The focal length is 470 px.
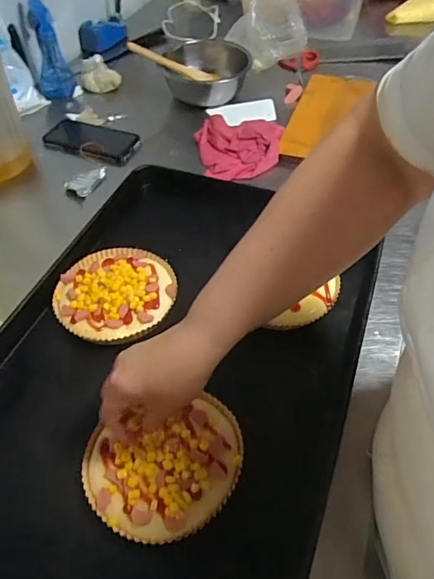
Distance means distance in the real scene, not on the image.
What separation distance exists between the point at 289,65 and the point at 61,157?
516mm

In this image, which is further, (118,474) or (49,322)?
(49,322)

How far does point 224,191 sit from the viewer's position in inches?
27.67

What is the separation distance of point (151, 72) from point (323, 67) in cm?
38.6

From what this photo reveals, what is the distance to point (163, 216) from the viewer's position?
68.5 centimetres

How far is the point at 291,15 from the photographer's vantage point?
98.0 cm

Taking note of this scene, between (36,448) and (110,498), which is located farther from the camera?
(36,448)

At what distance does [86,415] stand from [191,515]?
17.4 centimetres

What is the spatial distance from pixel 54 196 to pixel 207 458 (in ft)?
1.860

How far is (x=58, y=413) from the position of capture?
20.76 inches

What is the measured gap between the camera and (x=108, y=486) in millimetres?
438

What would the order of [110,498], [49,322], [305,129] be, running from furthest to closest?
[305,129], [49,322], [110,498]

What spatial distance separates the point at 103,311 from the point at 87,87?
23.59 inches

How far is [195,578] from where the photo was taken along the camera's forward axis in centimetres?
43.1

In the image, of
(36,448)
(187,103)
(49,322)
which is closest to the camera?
(36,448)

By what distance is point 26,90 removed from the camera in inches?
35.64

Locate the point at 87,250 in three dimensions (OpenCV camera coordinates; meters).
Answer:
(-0.175, -0.052, 0.648)

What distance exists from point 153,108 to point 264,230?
846 millimetres

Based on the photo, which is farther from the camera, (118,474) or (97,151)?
(97,151)

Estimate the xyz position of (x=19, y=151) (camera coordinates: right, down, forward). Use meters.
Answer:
(-0.320, -0.223, 0.776)

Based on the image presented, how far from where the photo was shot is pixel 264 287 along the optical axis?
371 millimetres

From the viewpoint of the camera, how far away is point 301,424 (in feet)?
1.687

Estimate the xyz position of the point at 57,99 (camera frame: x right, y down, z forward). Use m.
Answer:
(-0.314, -0.373, 0.940)
